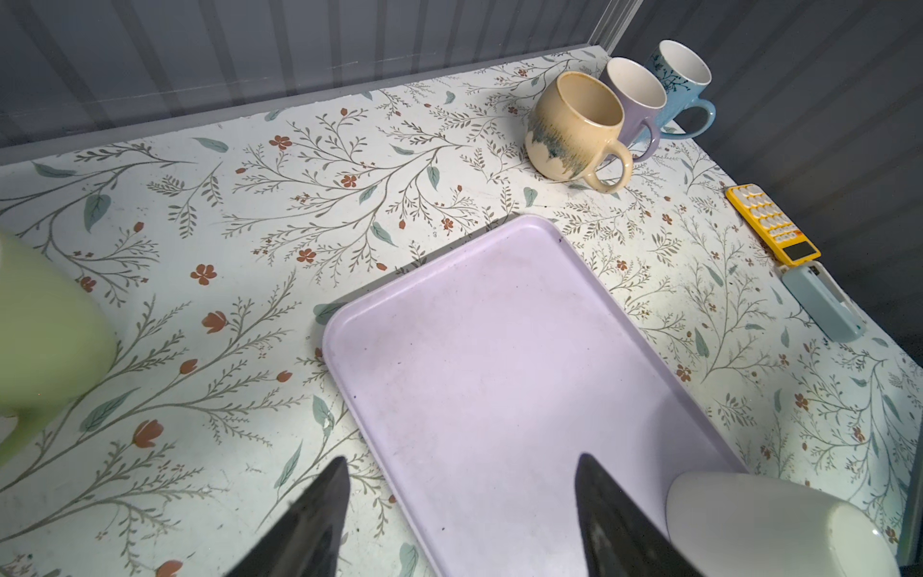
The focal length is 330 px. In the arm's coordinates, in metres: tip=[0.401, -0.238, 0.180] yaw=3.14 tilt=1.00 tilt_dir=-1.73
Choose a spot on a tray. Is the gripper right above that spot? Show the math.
Tray: at (495, 369)
Spot straight below the gripper: (405, 481)
Error right in the image ≈ 0.072 m
Error up in the image ≈ 0.080 m
Image right, in the arm's axes = (cos(yaw), sin(yaw)) = (cos(3.14), sin(3.14)) = (-1.000, 0.002)
Image up, in the arm's axes = (-sin(yaw), cos(yaw)) = (-0.002, -1.000)
Move = error right * image right + error up * image up = 0.072 * (-1.000, 0.002) + 0.080 * (-0.002, -1.000) = (-0.072, -0.080) m
New position = tip + move = (0.401, -0.238) + (-0.072, -0.080) = (0.329, -0.318) m
Length of the move = sqrt((-0.072)^2 + (-0.080)^2) = 0.108 m
Lined up (within 0.02 m)? 0.108 >= 0.02, so no
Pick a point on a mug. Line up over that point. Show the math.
Mug: at (562, 125)
Spot straight below the gripper: (405, 481)
Error right in the image ≈ 0.134 m
Error up in the image ≈ 0.305 m
Image right, in the arm's axes = (cos(yaw), sin(yaw)) = (cos(3.14), sin(3.14)) = (-1.000, 0.002)
Image up, in the arm's axes = (-sin(yaw), cos(yaw)) = (-0.002, -1.000)
Move = error right * image right + error up * image up = 0.134 * (-1.000, 0.002) + 0.305 * (-0.002, -1.000) = (-0.135, -0.305) m
New position = tip + move = (0.401, -0.238) + (-0.135, -0.305) = (0.266, -0.543) m
Length of the move = sqrt((-0.135)^2 + (-0.305)^2) = 0.334 m
Lined up before moving (within 0.02 m)? 0.334 >= 0.02, so no
